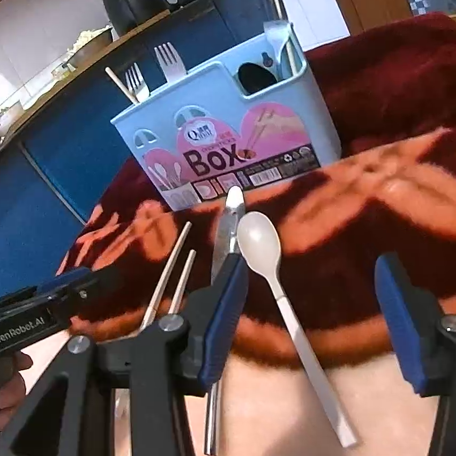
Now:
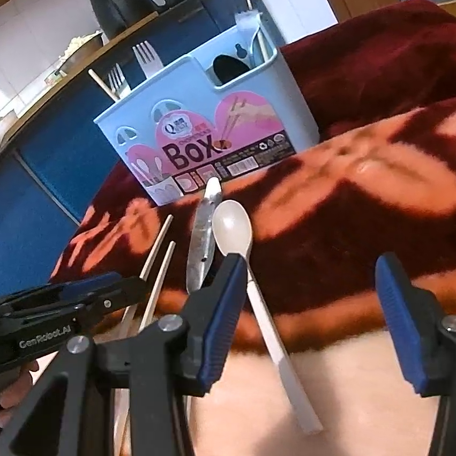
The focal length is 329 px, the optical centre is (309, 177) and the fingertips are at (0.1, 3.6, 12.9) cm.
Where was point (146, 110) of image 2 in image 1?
[168, 115]
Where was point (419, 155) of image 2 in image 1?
[448, 177]
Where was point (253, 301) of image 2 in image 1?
[286, 316]
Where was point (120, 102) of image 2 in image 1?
[141, 104]
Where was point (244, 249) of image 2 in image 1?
[273, 264]
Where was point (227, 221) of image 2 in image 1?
[253, 233]
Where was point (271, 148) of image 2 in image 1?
[296, 160]
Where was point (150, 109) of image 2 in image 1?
[172, 114]
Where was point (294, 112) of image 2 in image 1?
[320, 126]
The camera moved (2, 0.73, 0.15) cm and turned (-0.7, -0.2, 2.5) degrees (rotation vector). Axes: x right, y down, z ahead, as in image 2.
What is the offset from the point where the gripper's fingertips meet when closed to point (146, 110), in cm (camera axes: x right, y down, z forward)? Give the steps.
Match in image 1: (168, 115)
Lens distortion: too large to triangulate
Depth by eye: about 25.0 cm
Right of the camera: about -13.8 cm
Down from the camera: about -5.7 cm
From the fingertips = (right, down, depth) - fingertips = (-13.8, -5.7, 25.0) - (0.1, 3.6, 12.9) = (-13.9, -9.3, 12.1) cm
Between the fingers? no
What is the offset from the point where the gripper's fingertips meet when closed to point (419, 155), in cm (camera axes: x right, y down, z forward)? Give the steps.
Match in image 1: (448, 177)
Lens distortion: too large to triangulate
Depth by eye: about 19.1 cm
Right of the camera: about 6.6 cm
Down from the camera: about -1.4 cm
From the fingertips = (right, down, depth) - fingertips = (6.6, -1.4, 19.1) - (0.1, 3.6, 12.9) = (6.5, -5.0, 6.2) cm
Between the fingers? no
